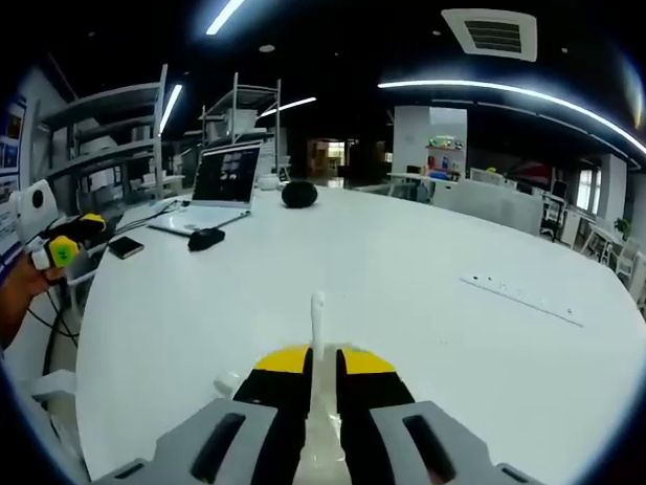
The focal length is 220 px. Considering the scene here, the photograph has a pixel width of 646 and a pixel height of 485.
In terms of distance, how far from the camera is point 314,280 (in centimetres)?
34.0

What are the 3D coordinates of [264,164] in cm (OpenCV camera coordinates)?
(-67.6, -89.6, 238.6)

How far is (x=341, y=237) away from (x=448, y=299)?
29.0cm

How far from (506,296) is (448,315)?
14.1cm

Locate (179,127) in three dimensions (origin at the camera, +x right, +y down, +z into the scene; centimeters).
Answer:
(-383.4, -309.0, 440.5)

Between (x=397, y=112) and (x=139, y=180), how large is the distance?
705.5 cm

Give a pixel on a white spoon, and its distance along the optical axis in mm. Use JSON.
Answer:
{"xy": [317, 326], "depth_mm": 232}

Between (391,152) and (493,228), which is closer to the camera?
(493,228)

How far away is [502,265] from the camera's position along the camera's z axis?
369 mm

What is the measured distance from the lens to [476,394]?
13.3 cm

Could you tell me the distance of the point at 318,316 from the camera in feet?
0.805

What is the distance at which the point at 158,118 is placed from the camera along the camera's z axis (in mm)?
1319

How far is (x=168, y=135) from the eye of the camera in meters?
4.351

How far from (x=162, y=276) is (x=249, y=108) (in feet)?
10.246

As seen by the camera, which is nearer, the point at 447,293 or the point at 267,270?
the point at 447,293

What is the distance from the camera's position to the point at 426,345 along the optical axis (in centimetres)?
20.7

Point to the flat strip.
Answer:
(521,295)

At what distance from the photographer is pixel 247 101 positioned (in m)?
2.326

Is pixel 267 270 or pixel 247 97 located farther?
pixel 247 97
